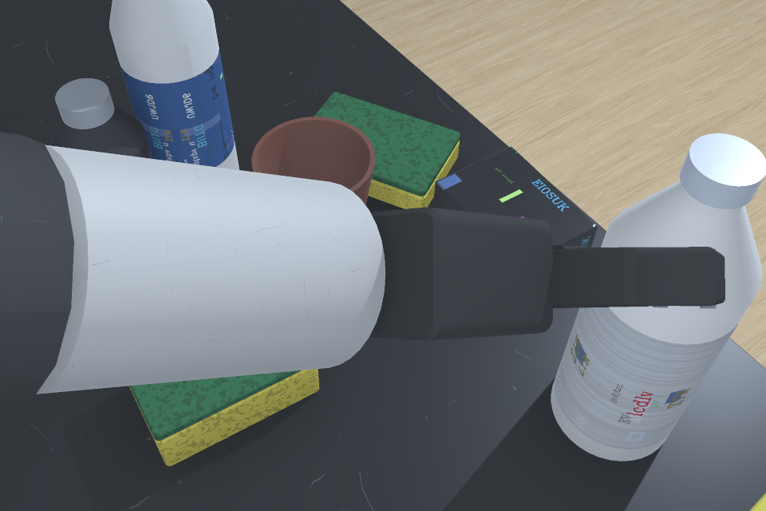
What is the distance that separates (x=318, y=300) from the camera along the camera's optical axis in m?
0.171

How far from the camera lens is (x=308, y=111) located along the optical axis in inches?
24.91

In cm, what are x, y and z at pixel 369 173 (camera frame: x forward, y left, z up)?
(48.2, 0.8, 4.9)

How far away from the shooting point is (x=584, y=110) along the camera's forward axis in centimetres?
163.7

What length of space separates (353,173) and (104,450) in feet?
0.736

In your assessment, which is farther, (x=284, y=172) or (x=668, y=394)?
(x=284, y=172)

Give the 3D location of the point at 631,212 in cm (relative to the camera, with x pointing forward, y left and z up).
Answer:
(36.4, -11.2, 1.9)

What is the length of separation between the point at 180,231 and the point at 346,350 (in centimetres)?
5.4

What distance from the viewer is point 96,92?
0.466 meters

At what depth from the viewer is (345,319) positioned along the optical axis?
17.9cm

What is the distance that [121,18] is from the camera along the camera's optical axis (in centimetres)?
45.1

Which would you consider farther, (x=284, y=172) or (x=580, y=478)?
(x=284, y=172)

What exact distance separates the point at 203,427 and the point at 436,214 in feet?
0.960

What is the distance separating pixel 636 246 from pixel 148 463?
283 millimetres

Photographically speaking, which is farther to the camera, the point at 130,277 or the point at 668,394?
the point at 668,394

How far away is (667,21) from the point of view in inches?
72.30

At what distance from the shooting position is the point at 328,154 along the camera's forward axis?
52.9 centimetres
